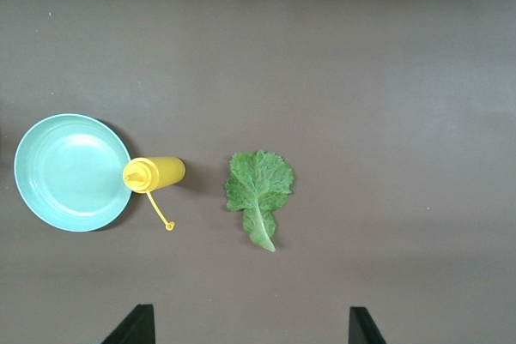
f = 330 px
how much further does the gripper need to advance to be level with the lettuce leaf
Give it in inches. Return JSON.
=> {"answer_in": 15.9}
Where is the lettuce leaf vertically relative to where my hand is pointing, in the wrist camera image, in inches? Return JSON. Count up as positive.
=> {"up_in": 1.0}
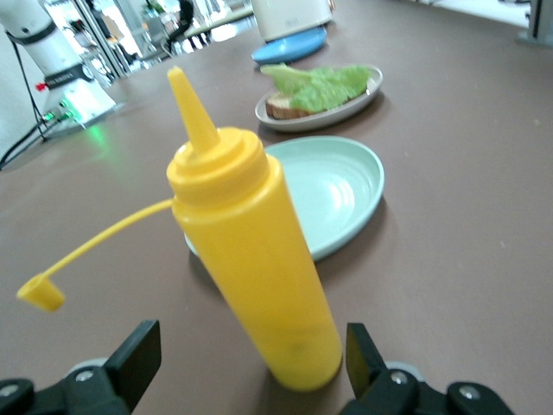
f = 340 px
Where is the yellow squeeze bottle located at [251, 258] vertically relative to where my hand is pointing, in the wrist camera image, in inches? Return JSON. Count up as positive.
=> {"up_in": 1.7}
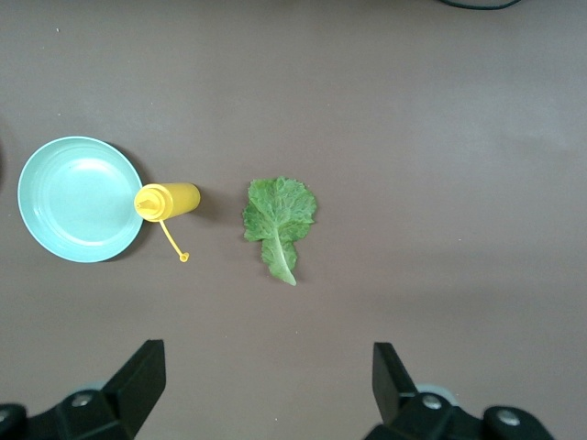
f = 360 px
Where is the lettuce leaf vertically relative to where my hand is pointing, in the wrist camera image, in inches? Return JSON. Use signs: + is up.
=> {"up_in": 0.6}
